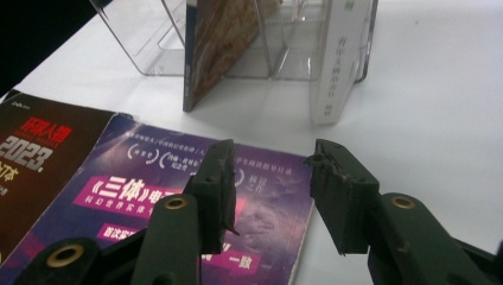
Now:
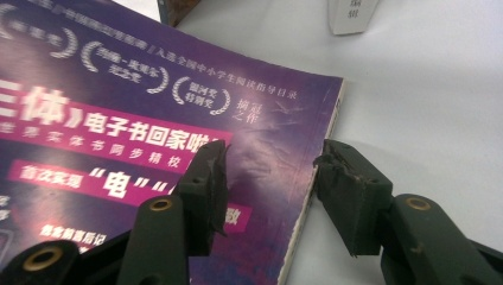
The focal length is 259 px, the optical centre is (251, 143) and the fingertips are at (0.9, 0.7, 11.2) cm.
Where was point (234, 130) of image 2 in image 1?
[246, 198]
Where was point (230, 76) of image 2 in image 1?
[245, 160]
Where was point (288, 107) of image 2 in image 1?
[285, 180]
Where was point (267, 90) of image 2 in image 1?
[270, 169]
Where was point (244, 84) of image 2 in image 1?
[254, 165]
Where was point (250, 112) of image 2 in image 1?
[258, 184]
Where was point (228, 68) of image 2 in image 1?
[243, 155]
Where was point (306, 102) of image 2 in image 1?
[298, 177]
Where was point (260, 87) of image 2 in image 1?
[265, 166]
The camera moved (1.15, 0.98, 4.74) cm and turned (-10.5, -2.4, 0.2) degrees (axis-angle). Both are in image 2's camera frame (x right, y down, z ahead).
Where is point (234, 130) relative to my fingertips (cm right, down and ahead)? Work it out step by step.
Match in image 1: (246, 198)
Lens distortion: small
Corrected for the turn = (246, 198) rotated by (10.5, 2.4, -0.2) degrees = (257, 150)
Disparity in x = 257 - 234 = 23 px
Pixels from centre = 257 - 251 = 6 px
Depth = (focal length * move right - pixels from centre * move ahead) / disparity = (259 * 1.15 - 6 * 4.74) / 23 = (297.85 - 28.44) / 23 = 269.41 / 23 = 11.7 cm
Right of the camera = (x - centre x) * depth / focal length = (234 - 251) * 11.7 / 259 = -0.8 cm
Down from the camera = (y - centre y) * depth / focal length = (130 - 143) * 11.7 / 259 = -0.6 cm
From the fingertips = (right, down, depth) - fingertips = (-0.8, -0.6, 11.7) - (0.9, 0.7, 11.2) = (-1.7, -1.3, 0.5) cm
Is that point where the fingertips would close? maybe
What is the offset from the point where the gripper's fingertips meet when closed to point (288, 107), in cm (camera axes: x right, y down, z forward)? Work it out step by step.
Match in image 1: (285, 180)
Lens distortion: small
Corrected for the turn = (285, 180) rotated by (10.5, 2.4, -0.2) degrees = (296, 132)
Disparity in y = 132 - 107 = 25 px
Pixels from centre = 132 - 143 = -11 px
Depth = (focal length * move down - pixels from centre * move ahead) / disparity = (259 * 0.98 - (-11) * 4.74) / 25 = (253.82 - (-52.14)) / 25 = 305.96 / 25 = 12.2 cm
Right of the camera = (x - centre x) * depth / focal length = (288 - 251) * 12.2 / 259 = 1.7 cm
Down from the camera = (y - centre y) * depth / focal length = (107 - 143) * 12.2 / 259 = -1.7 cm
From the fingertips = (right, down, depth) - fingertips = (1.7, -1.7, 12.2) - (0.9, 0.7, 11.2) = (0.8, -2.4, 1.0) cm
Is that point where the fingertips would close? no
